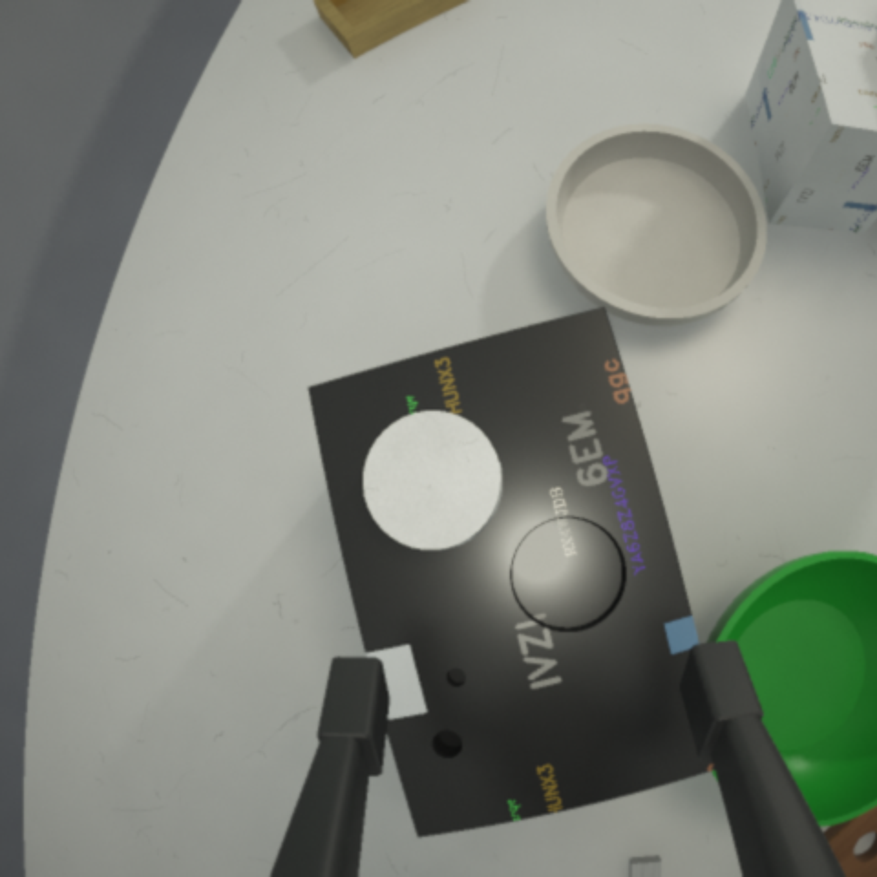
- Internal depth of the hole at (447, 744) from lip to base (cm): 1.1 cm
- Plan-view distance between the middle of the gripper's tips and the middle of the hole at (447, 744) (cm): 3.5 cm
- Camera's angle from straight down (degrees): 13 deg
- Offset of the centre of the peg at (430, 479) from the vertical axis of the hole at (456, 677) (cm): 5.2 cm
